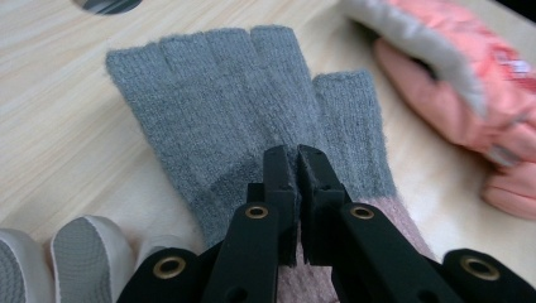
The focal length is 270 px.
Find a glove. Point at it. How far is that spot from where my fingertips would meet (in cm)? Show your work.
Where the fingertips would meet: at (292, 167), depth: about 11.2 cm
Glove: at (472, 95), depth: about 15.4 cm
Forward = object depth - fingertip depth = 15.4 - 11.2 = 4.2 cm
Right of the fingertips: about 10.6 cm
Down from the fingertips: about -3.8 cm
Distance = sqrt(forward^2 + right^2 + down^2) = sqrt(4.2^2 + 10.6^2 + (-3.8)^2) = 12.0 cm
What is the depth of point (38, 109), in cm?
15.1
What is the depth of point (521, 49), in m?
0.25
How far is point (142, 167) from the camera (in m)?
0.15
